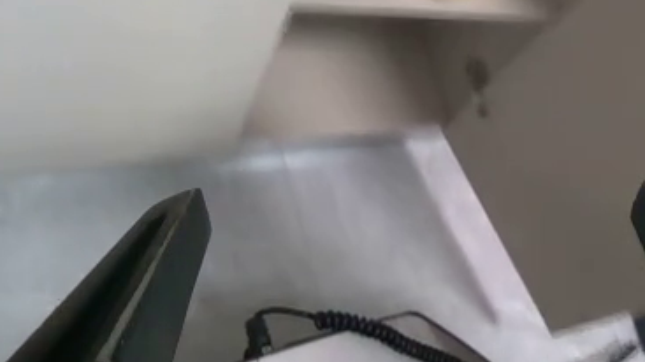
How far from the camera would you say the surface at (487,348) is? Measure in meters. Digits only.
0.961

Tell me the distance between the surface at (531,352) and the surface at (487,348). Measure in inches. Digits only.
3.9

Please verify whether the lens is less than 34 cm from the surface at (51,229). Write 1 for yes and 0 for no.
0

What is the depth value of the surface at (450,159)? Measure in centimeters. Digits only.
110.4

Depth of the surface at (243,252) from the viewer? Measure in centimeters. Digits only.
88.6

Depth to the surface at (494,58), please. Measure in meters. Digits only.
0.850

